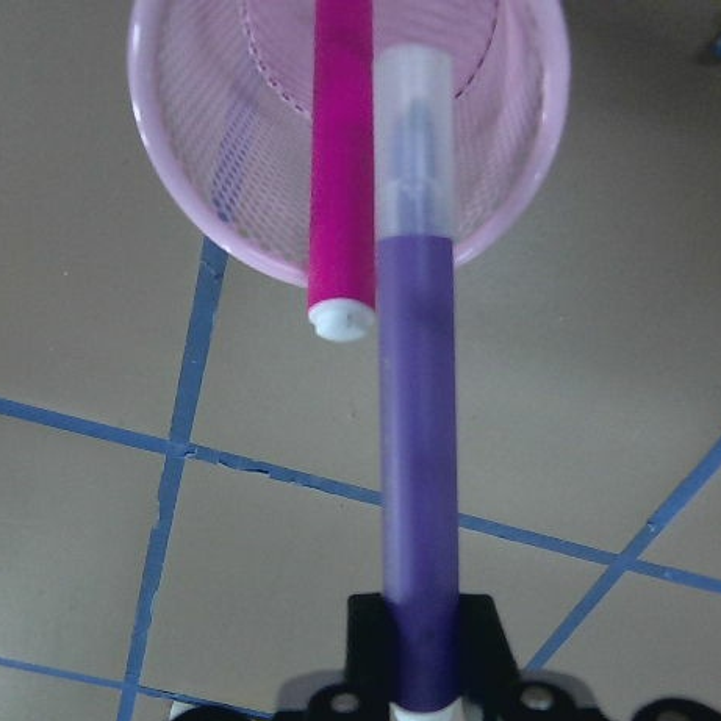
- From the gripper's perspective, how far above or below its aim is the pink pen (cm)? Format: JSON Use signs: + is down.
- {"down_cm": -8.3}
- Which way should the end effector shift to line up with the pink pen, left or right? Format: JSON
- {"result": "left"}
- What distance separates the pink pen from the camera (cm)? Format: JSON
- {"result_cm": 15.3}
